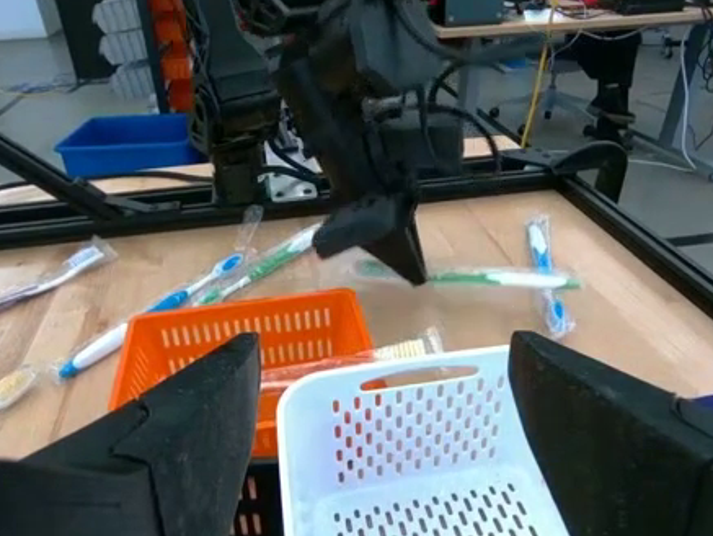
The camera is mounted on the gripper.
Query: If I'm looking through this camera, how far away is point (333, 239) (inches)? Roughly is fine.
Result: Point (333, 239) sits about 14in away.
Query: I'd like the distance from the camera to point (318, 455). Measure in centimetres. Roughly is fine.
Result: Its depth is about 28cm.
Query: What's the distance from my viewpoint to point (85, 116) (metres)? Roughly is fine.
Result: Looks like 3.31m.
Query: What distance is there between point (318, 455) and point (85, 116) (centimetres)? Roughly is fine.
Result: ~366cm
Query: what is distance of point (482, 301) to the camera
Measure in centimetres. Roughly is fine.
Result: About 45cm.
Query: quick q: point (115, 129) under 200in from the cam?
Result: yep
